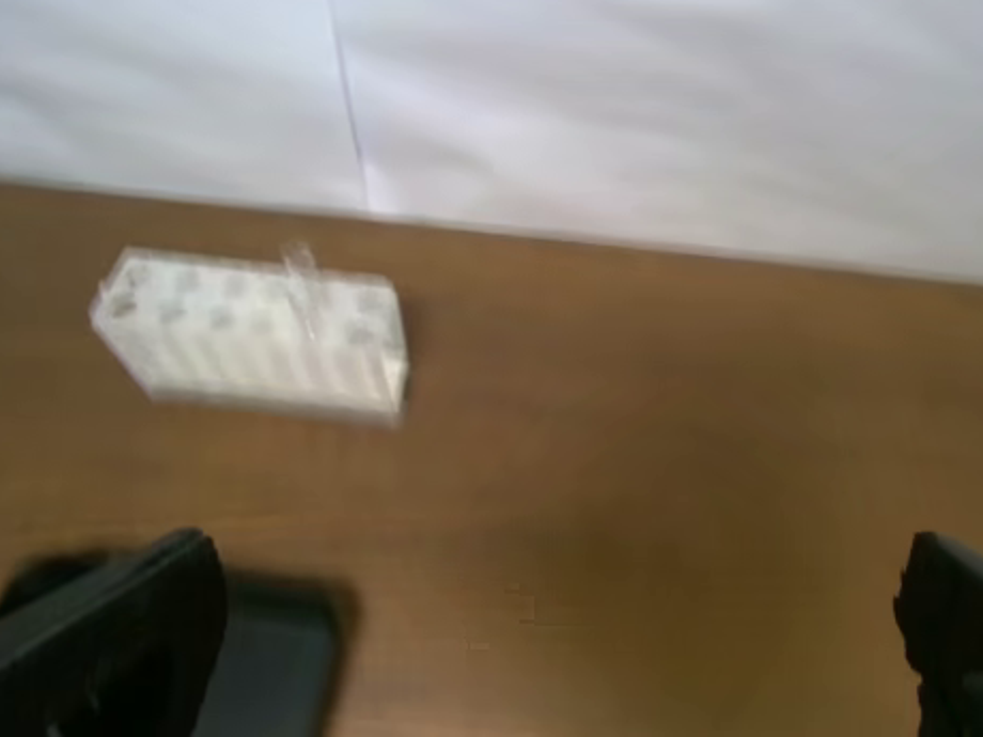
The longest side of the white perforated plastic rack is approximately 0.195 meters.
